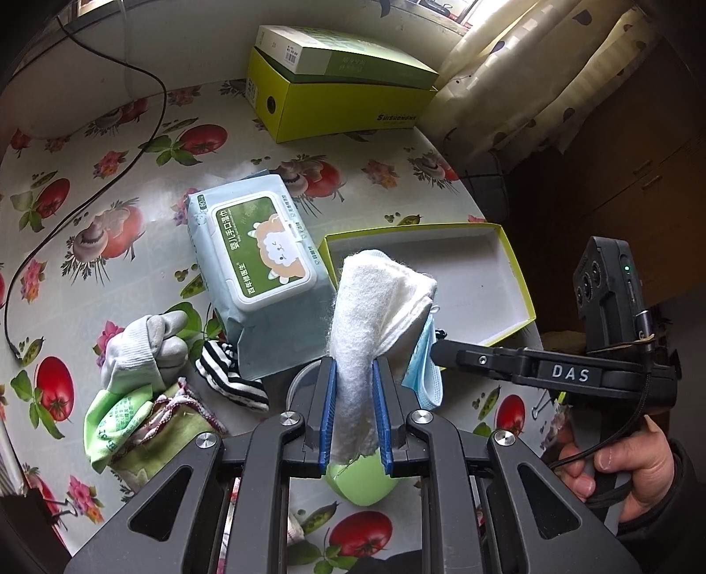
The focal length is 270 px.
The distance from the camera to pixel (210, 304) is 22.8 cm.
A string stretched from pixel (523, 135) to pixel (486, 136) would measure 38.3 cm.
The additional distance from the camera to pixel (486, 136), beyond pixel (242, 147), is 14.6 cm.
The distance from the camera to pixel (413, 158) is 39.5 cm.
